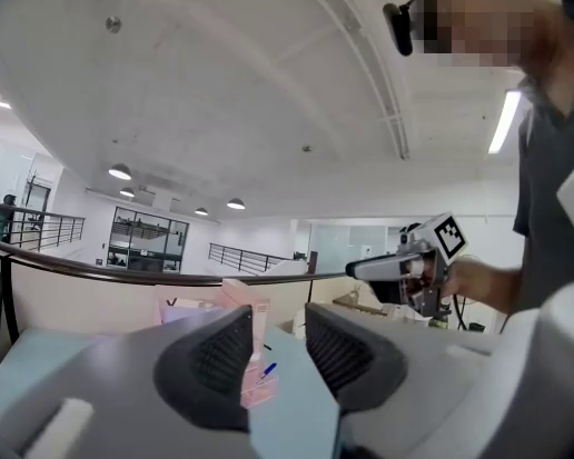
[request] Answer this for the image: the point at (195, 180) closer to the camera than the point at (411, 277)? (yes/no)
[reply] no
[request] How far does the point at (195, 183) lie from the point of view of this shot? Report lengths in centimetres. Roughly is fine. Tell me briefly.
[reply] Depth: 555 centimetres.
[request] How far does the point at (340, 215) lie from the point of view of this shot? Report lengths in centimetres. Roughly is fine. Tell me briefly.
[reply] 401 centimetres, roughly.
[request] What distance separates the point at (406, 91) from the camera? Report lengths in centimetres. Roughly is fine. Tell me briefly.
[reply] 163 centimetres or so.
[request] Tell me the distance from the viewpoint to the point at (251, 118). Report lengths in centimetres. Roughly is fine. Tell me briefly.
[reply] Approximately 289 centimetres.
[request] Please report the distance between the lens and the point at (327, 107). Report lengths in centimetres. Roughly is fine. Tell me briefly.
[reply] Close to 247 centimetres.
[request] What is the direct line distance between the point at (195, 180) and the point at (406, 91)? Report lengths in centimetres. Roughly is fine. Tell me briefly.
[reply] 615 centimetres
